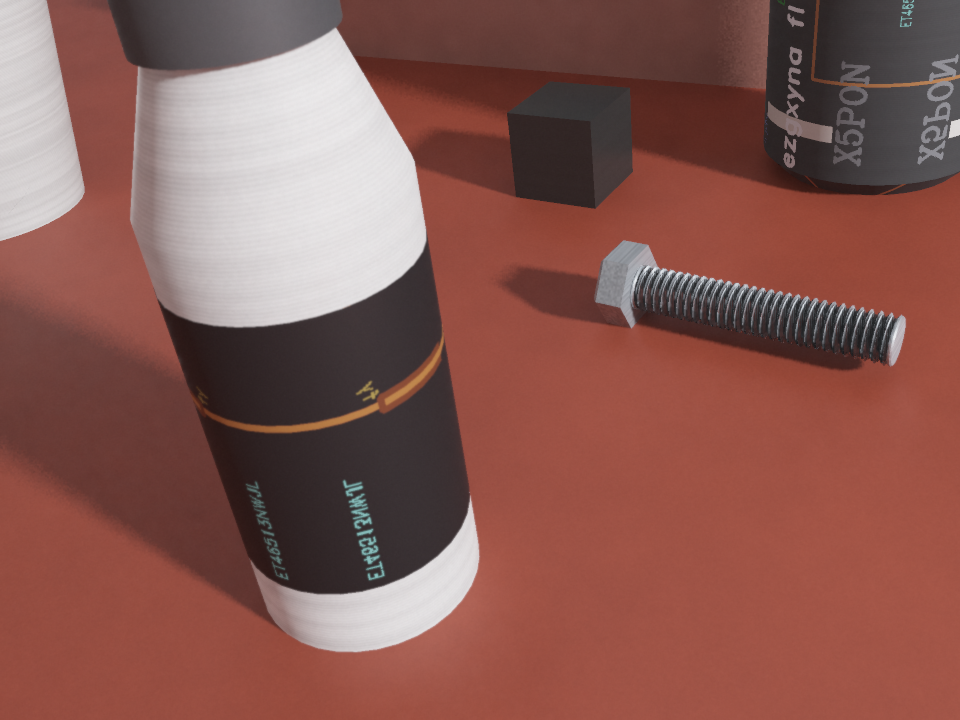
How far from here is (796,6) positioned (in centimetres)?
27.7

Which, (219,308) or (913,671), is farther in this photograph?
(913,671)

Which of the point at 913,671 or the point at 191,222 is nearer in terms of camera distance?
the point at 191,222

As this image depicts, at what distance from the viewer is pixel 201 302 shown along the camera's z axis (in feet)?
0.451

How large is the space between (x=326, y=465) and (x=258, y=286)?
0.107 feet

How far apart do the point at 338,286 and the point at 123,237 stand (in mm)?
225

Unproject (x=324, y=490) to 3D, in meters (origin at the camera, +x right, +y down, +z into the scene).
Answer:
(-0.024, 0.021, 0.155)

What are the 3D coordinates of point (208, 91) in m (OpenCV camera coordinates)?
(-0.035, -0.034, 0.126)

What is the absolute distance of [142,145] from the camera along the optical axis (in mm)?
134

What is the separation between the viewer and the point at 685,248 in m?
0.283

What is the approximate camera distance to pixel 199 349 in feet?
0.472

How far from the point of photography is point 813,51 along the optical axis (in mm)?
278

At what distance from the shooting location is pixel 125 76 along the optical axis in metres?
0.496

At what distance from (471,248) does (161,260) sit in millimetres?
168

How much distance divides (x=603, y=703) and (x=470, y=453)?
0.071m

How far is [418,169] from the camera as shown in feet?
1.159

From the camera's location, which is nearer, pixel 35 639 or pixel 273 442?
pixel 273 442
